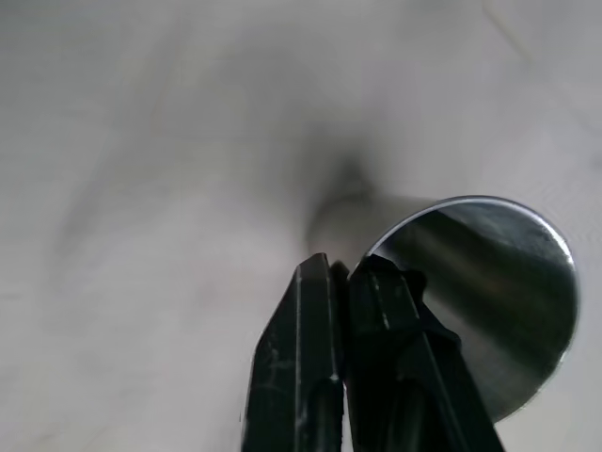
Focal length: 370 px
Prompt: i need the depth for the spot at pixel 386,343
Tell me briefly.
Response: The depth of the spot at pixel 386,343 is 6 cm.

Prompt: For my depth test, please say which of the spot at pixel 268,333 and the spot at pixel 573,284 is the farther object. Answer in a sentence.
Response: Of the pair the spot at pixel 268,333 and the spot at pixel 573,284, the one farther out is the spot at pixel 573,284.

Prompt: Please determine whether the spot at pixel 437,334 is closer to the camera than the spot at pixel 561,248. Yes or no?
Response: Yes.

Prompt: what is distance of the spot at pixel 551,230 to the camera
Answer in a sentence.
Response: The picture puts the spot at pixel 551,230 at a depth of 8 cm.

Prompt: What's the straight distance from the spot at pixel 268,333 over to the spot at pixel 561,248? Answer in a sentence.
Response: The spot at pixel 268,333 and the spot at pixel 561,248 are 7 cm apart.

Prompt: How far is the spot at pixel 551,230 away from the spot at pixel 296,282? Answer in a sentence.
Response: The real-world distance between the spot at pixel 551,230 and the spot at pixel 296,282 is approximately 6 cm.

